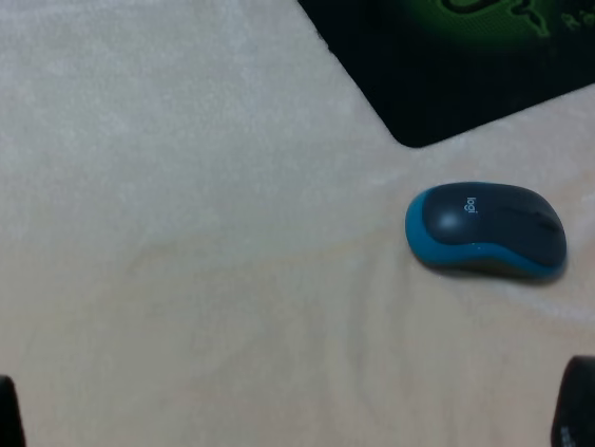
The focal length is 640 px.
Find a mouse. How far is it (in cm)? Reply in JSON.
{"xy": [500, 229], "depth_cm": 37.3}
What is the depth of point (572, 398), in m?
0.102
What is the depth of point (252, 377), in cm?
35.7
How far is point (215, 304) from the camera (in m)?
0.378
